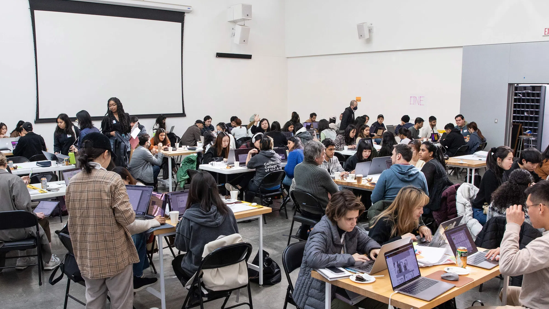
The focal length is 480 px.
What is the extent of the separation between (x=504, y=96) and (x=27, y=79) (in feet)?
37.1

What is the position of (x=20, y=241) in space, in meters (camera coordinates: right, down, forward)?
(-2.57, 0.88, 4.86)

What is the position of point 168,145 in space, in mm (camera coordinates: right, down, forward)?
(-2240, -180, 10133)

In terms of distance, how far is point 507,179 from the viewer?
510 cm

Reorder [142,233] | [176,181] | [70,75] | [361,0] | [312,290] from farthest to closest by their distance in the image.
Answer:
[361,0] → [70,75] → [176,181] → [142,233] → [312,290]

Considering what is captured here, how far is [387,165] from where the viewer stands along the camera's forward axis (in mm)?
7127

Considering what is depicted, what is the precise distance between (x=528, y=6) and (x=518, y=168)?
25.9 ft

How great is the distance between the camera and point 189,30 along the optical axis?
13.9m

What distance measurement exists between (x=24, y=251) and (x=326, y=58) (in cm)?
1133

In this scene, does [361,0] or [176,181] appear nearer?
[176,181]

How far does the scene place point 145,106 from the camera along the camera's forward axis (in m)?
13.2

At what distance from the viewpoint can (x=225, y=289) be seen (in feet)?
12.5

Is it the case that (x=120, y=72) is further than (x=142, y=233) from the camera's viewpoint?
Yes

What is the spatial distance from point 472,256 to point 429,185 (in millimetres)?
2097

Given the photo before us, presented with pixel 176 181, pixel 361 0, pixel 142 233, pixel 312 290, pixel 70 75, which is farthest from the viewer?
pixel 361 0

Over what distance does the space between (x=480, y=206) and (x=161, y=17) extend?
10.8m

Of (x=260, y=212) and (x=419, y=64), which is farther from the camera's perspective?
(x=419, y=64)

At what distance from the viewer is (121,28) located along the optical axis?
12.6 m

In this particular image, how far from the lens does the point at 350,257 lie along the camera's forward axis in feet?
10.9

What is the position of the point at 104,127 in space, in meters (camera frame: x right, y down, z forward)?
(-2.68, -0.42, 7.58)

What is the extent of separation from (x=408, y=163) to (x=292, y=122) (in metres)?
6.57

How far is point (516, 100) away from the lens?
38.3 feet

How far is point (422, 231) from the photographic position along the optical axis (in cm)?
409
